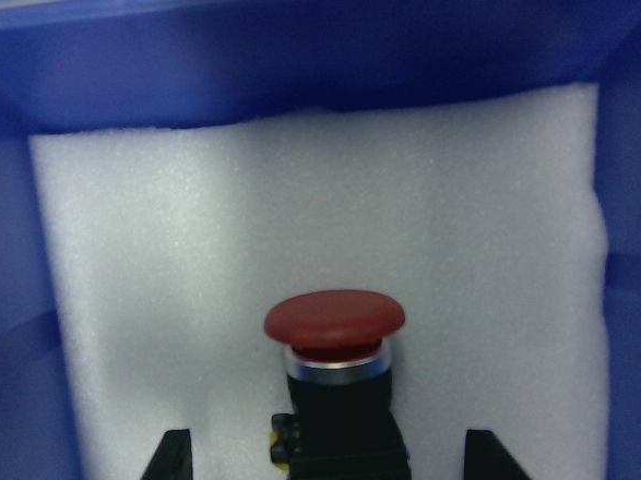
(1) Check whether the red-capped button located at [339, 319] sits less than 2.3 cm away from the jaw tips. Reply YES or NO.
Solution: NO
